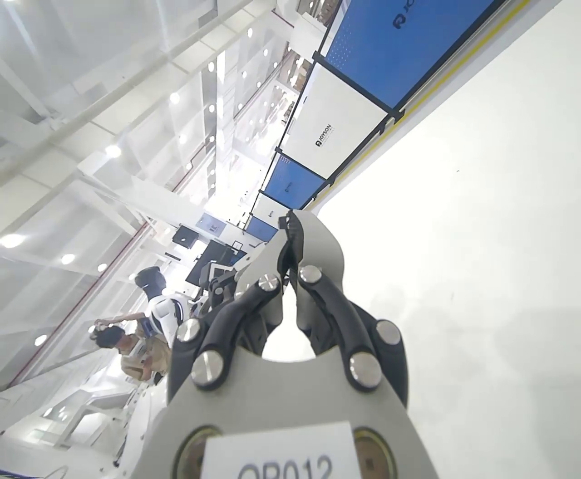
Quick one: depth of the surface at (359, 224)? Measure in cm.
about 46.7 cm
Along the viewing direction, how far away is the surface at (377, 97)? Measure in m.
about 2.131 m
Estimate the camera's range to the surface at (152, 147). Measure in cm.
about 461.2 cm
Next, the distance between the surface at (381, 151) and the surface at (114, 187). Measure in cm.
about 461.8 cm
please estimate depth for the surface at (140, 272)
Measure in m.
about 1.520 m
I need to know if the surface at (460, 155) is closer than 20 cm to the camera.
no
